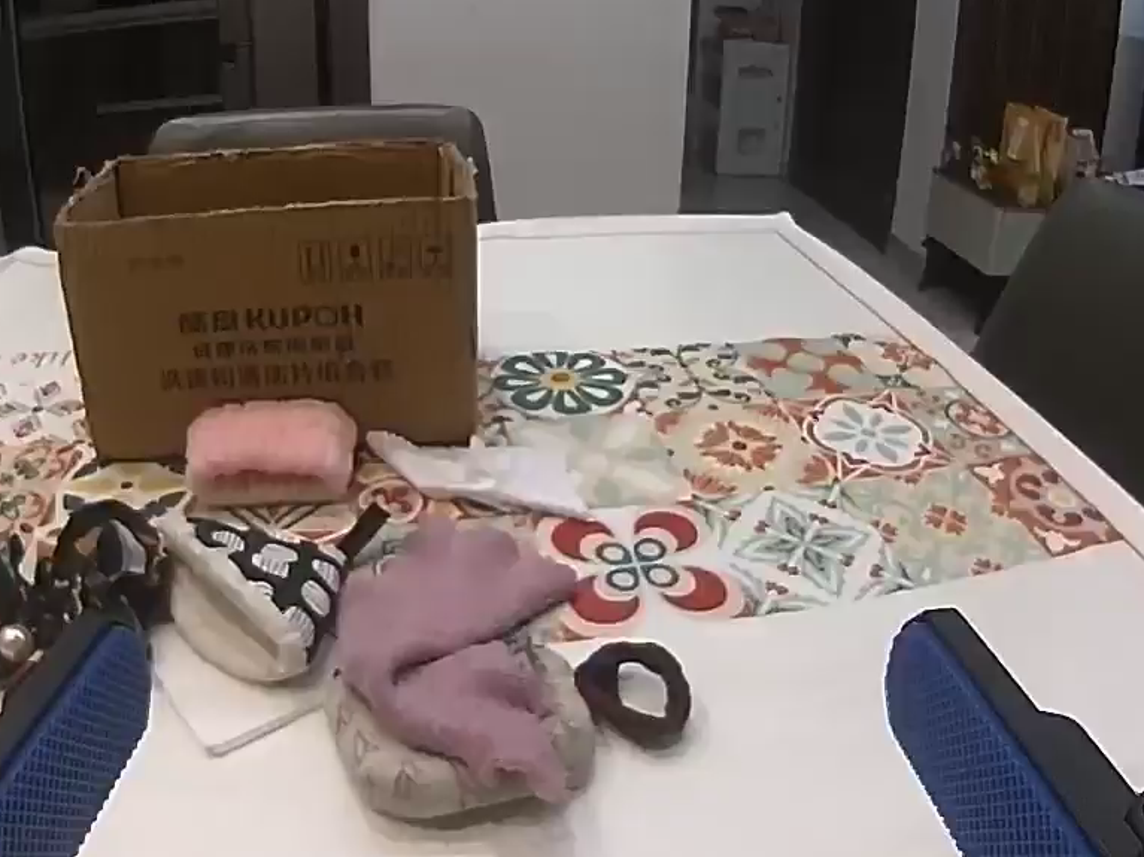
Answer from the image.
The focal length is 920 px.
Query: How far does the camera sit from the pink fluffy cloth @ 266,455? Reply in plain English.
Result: 47.2 cm.
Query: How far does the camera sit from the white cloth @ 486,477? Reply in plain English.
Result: 49.1 cm.
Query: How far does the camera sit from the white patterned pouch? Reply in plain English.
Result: 35.7 cm.
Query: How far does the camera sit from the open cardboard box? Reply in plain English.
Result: 48.6 cm.
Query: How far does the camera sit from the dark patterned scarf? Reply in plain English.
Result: 35.7 cm.
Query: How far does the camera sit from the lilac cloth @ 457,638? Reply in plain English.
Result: 36.4 cm.
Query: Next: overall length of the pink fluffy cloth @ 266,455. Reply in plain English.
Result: It measures roughly 9.5 cm.
